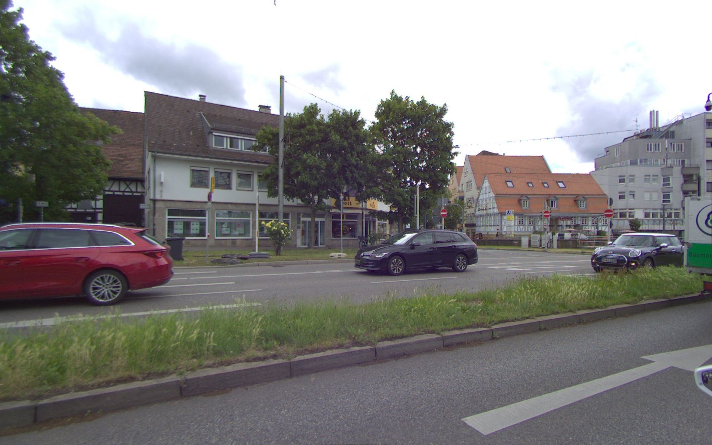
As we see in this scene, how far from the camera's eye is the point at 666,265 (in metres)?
6.29

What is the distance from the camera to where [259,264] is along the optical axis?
14.1m

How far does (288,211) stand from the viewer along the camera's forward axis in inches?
1216

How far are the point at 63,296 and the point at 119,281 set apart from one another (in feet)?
2.82

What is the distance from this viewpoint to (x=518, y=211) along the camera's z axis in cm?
5789

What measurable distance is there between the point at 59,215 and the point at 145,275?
25.9m

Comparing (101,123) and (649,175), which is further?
(649,175)

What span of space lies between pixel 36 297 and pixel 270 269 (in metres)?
6.80

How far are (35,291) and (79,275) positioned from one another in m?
0.63

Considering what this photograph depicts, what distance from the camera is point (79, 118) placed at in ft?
65.7

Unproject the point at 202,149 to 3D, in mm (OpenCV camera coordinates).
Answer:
(-11430, -5335, 26673)

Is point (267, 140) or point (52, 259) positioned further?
point (267, 140)

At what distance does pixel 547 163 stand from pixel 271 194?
221ft

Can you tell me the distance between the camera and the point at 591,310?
6090mm

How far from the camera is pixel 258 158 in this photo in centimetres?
2845

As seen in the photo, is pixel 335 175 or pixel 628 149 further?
pixel 628 149

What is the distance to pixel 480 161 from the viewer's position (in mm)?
75182

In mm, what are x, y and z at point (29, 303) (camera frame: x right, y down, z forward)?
(-6166, 1408, 6826)

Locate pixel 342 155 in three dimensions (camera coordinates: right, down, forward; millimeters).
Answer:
(-1107, -4509, 24671)

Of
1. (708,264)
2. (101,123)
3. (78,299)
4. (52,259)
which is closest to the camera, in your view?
(708,264)

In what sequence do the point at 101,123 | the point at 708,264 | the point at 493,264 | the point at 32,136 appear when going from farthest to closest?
the point at 32,136
the point at 101,123
the point at 493,264
the point at 708,264

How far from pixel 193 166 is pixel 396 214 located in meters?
15.4

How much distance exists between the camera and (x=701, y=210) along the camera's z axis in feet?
19.2
